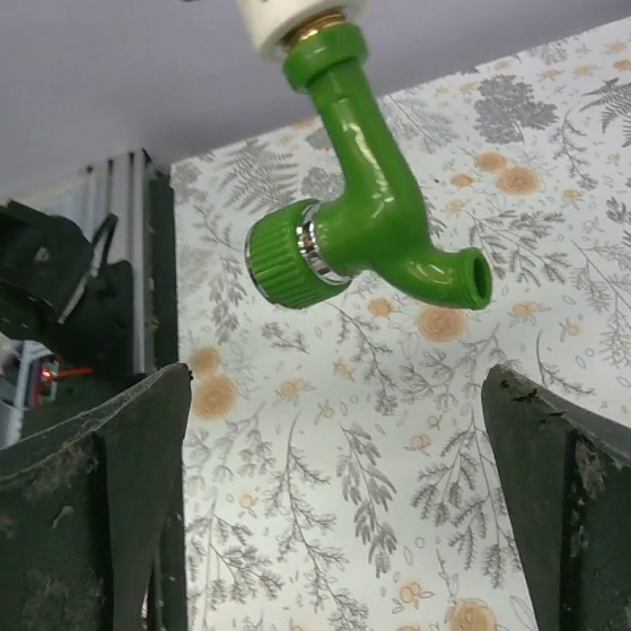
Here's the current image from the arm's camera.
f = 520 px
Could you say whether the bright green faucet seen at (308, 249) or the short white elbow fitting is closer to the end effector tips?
The bright green faucet is the closer one.
